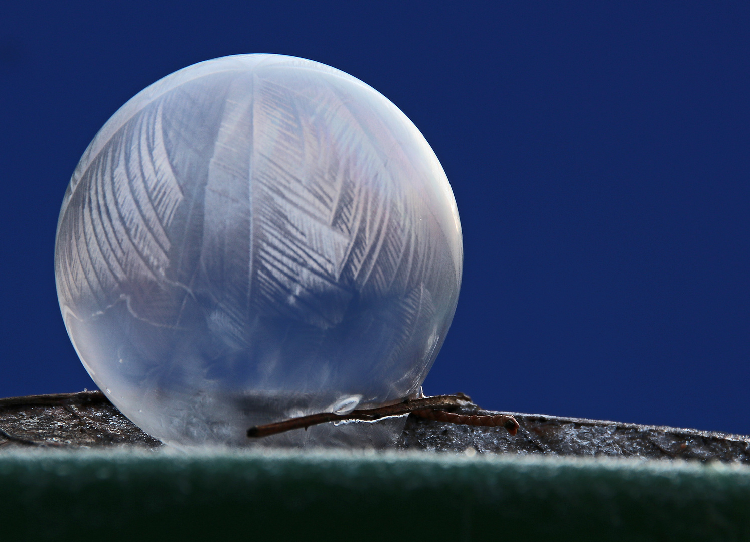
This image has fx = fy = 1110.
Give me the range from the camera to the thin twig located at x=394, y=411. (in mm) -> 108 millimeters
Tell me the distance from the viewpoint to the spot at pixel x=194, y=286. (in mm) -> 99 millimeters
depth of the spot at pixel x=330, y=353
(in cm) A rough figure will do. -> 10 centimeters
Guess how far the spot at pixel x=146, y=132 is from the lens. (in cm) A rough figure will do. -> 11 centimeters
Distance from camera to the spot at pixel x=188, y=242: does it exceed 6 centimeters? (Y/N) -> Y
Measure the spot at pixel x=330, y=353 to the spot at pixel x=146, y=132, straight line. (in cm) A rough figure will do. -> 3 centimeters
